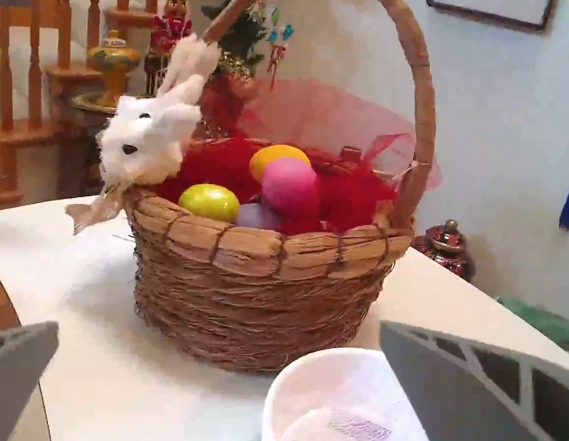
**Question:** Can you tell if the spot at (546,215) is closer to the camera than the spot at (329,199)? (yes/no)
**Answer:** no

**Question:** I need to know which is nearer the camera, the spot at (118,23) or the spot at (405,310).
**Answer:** the spot at (405,310)

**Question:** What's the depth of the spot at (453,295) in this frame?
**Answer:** 0.528 m

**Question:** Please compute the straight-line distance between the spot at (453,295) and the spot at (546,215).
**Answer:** 1.128 m

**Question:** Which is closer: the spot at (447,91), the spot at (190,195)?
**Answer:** the spot at (190,195)

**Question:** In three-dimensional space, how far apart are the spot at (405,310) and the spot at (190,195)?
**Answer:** 0.260 m

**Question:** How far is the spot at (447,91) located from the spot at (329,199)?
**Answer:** 1.322 m

